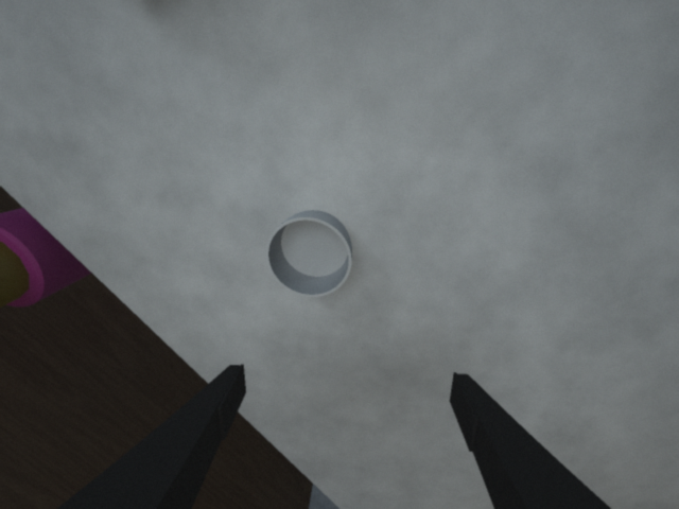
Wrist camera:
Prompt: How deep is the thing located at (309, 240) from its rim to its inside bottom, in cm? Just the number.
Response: 2.7

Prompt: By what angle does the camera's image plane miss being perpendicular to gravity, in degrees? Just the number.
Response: 24

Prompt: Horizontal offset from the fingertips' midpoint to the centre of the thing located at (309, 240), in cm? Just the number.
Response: 4.6

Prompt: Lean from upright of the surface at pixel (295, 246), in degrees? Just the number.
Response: 90

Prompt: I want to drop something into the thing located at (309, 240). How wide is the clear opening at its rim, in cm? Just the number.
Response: 6.2

